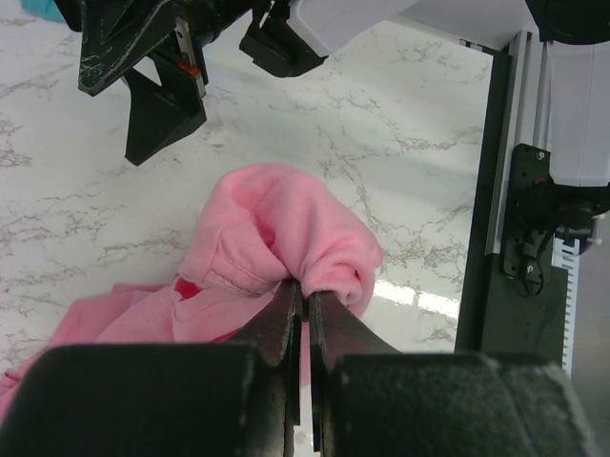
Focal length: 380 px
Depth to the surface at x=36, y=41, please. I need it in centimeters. 48.3 cm
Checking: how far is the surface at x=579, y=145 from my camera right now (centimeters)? 33.9 cm
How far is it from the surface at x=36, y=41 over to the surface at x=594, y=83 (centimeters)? 62.2 cm
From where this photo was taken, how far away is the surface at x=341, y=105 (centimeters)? 52.5 cm
